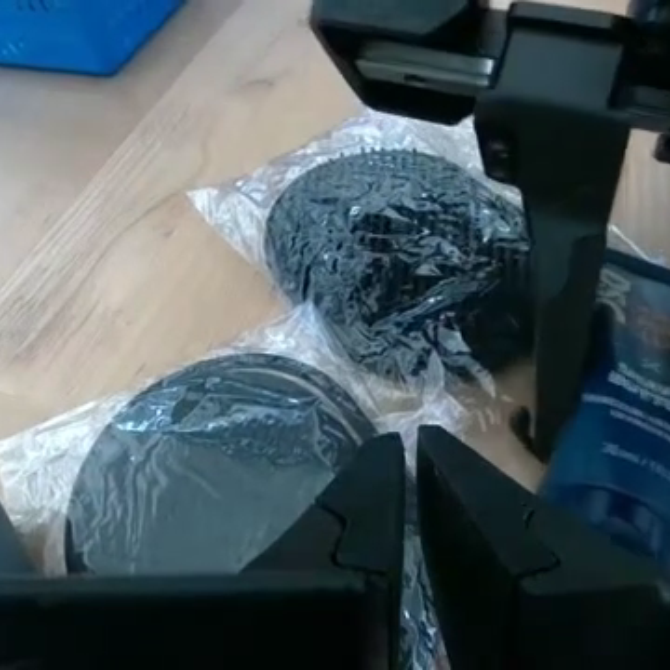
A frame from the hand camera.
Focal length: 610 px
In gripper-forward terms, how far away is the bagged grey disc at (203, 468) from the tips?
2.5 cm

What lateral and vertical jog brings the TCP onto the line toward the bagged grey disc at (203, 468)?
4.4 cm to the left, 2.0 cm down

